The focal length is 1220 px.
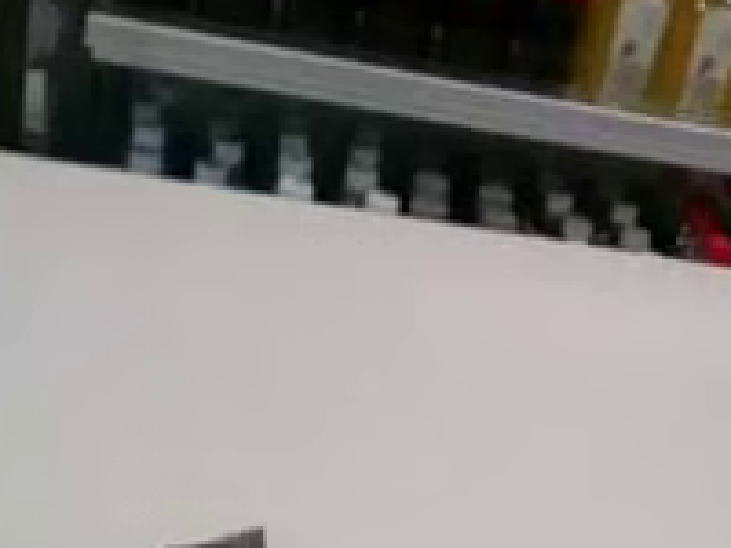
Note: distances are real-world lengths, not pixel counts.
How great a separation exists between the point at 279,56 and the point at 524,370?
2.035 feet

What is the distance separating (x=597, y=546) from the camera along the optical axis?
400 millimetres

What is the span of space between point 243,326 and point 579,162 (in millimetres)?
916

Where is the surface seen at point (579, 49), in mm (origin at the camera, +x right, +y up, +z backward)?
(200, 208, -1110)

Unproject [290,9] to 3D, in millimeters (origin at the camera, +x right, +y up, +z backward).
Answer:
(-63, 233, -1083)

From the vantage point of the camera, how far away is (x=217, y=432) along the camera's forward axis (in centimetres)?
42.0

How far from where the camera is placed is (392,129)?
131.3 centimetres

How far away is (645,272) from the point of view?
0.606 meters

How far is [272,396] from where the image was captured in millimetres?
445

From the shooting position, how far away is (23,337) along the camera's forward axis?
17.76 inches

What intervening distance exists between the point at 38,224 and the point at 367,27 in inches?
23.89

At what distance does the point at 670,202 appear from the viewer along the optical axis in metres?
1.292

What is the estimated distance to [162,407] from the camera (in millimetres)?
428

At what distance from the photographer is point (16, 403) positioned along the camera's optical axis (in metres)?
0.413

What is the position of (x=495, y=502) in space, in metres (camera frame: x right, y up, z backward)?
(0.045, -0.078, -0.412)

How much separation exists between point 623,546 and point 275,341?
159 millimetres

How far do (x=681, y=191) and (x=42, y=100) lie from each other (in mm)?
669

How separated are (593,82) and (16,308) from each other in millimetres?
749
